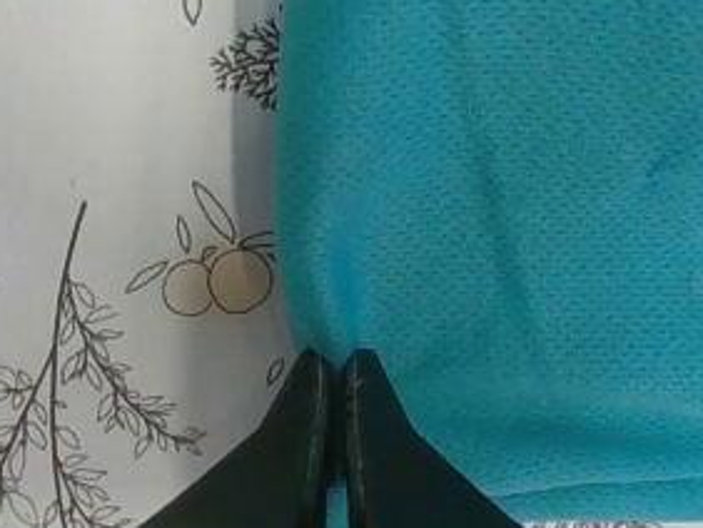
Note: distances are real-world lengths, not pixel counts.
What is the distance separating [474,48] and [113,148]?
2.05 inches

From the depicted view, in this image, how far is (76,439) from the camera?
150mm

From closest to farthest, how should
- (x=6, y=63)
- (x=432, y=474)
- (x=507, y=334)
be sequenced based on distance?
(x=432, y=474), (x=6, y=63), (x=507, y=334)

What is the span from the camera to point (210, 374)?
150 millimetres

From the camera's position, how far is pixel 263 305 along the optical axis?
148 millimetres

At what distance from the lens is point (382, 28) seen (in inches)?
5.20

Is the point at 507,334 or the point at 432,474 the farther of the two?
the point at 507,334

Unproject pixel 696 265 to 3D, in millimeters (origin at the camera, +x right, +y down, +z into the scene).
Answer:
(53, 0, 150)

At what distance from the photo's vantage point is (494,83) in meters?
0.138

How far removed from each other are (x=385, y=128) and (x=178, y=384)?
5.0 cm

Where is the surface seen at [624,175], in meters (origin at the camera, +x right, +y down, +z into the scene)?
(0.040, -0.013, 0.144)

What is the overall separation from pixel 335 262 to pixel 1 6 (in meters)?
0.056

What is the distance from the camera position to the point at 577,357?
0.497ft

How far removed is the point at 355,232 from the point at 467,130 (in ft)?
0.071

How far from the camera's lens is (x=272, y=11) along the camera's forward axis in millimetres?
134

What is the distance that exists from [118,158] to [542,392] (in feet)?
0.240

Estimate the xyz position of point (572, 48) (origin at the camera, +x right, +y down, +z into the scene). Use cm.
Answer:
(3.1, -3.0, 13.8)

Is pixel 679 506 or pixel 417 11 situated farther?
pixel 679 506

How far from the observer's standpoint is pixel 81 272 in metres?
0.141

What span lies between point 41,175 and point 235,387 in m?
0.044

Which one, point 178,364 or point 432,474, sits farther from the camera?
point 178,364

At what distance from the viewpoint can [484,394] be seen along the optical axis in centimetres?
15.2

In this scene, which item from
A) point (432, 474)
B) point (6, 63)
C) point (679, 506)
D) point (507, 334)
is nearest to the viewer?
point (432, 474)
